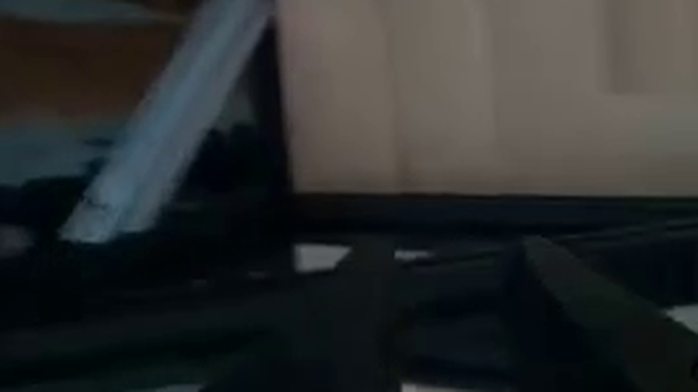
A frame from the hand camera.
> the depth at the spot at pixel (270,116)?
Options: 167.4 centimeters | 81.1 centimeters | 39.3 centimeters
39.3 centimeters
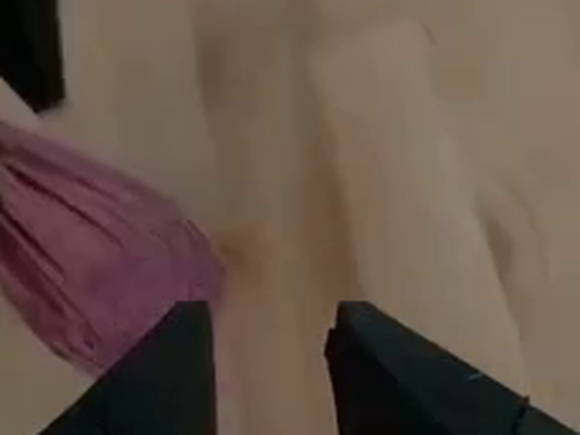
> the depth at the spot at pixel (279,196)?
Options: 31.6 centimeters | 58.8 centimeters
31.6 centimeters
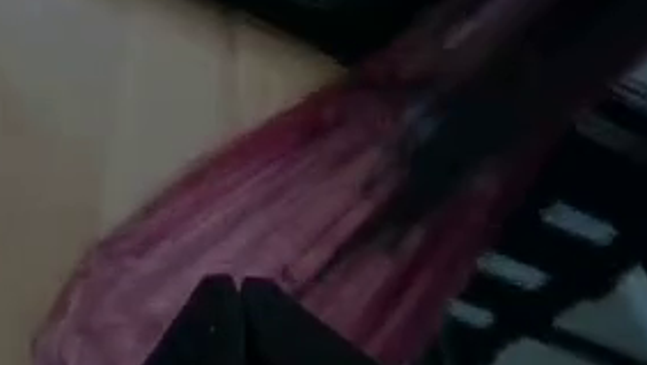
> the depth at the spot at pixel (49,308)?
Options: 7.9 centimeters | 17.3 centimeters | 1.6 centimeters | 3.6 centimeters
17.3 centimeters
